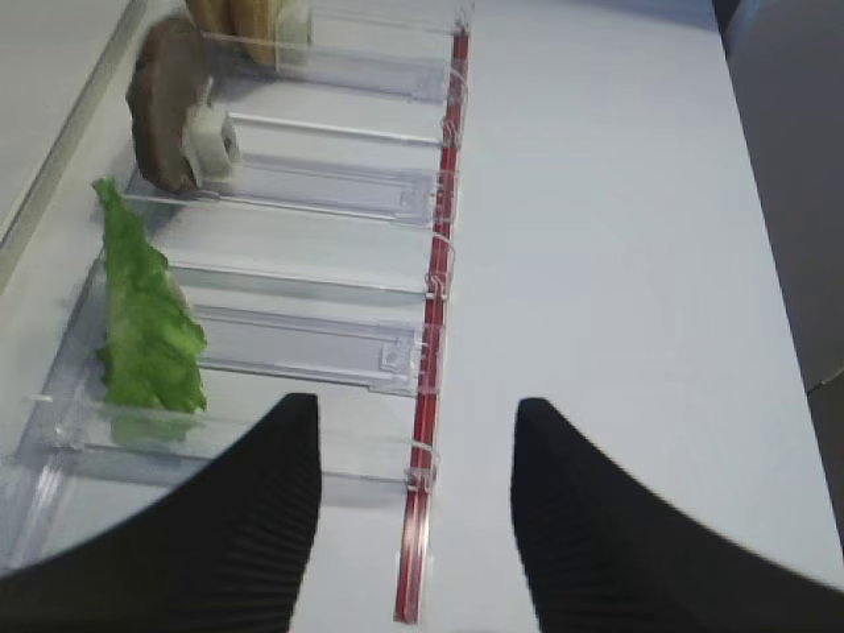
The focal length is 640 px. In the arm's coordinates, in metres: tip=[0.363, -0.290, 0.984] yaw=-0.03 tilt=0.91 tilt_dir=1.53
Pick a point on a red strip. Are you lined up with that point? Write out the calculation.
Red strip: at (414, 543)
Going straight down, the gripper lands at: (413, 572)
Gap right in the picture ≈ 0.001 m
Gap up in the picture ≈ 0.012 m
Picture right, in the arm's axes = (cos(yaw), sin(yaw)) = (cos(-0.03), sin(-0.03)) = (1.000, -0.030)
Picture up, in the arm's axes = (-sin(yaw), cos(yaw)) = (0.030, 1.000)
Move = gap right * picture right + gap up * picture up = 0.001 * (1.000, -0.030) + 0.012 * (0.030, 1.000) = (0.001, 0.012) m
Target = tip + move = (0.363, -0.290) + (0.001, 0.012) = (0.364, -0.278) m
Length of the move = sqrt(0.001^2 + 0.012^2) = 0.012 m
Lined up (within 0.02 m)? 0.012 < 0.02, so yes
